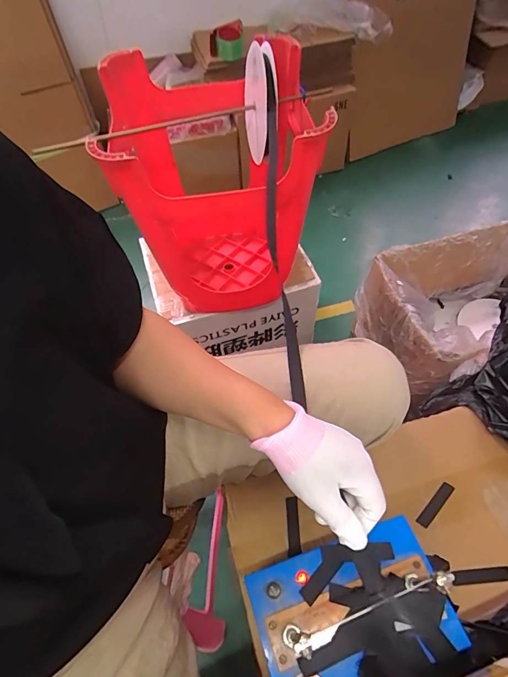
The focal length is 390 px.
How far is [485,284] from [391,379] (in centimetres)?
83.1

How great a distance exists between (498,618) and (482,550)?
69mm

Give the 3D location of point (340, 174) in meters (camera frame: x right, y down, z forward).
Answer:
(0.405, -0.765, 1.799)

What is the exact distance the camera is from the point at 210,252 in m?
1.034

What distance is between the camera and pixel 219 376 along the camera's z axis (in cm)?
36.7

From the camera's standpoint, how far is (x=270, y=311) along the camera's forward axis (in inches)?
39.72

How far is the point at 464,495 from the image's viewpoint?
0.522 meters

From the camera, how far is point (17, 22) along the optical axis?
3.874 ft

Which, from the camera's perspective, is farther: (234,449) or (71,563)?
(234,449)

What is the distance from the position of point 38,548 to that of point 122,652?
0.801 feet

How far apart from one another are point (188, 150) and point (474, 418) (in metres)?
1.406

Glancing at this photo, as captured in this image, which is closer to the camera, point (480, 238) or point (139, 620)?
point (139, 620)

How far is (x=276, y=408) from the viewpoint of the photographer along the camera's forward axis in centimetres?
34.6

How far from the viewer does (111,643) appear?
37.4 centimetres

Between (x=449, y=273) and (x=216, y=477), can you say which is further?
(x=449, y=273)

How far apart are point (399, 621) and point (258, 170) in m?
0.781

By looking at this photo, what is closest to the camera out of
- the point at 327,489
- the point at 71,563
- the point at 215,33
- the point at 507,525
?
the point at 71,563

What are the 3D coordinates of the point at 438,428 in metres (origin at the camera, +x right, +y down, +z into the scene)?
(0.269, 0.132, 0.563)

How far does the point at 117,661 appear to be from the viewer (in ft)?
1.223

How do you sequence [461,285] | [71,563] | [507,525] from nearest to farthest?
1. [71,563]
2. [507,525]
3. [461,285]

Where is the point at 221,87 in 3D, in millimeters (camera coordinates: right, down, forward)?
(-66, -504, 774)

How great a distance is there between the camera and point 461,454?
547 mm

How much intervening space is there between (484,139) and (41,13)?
1805 millimetres
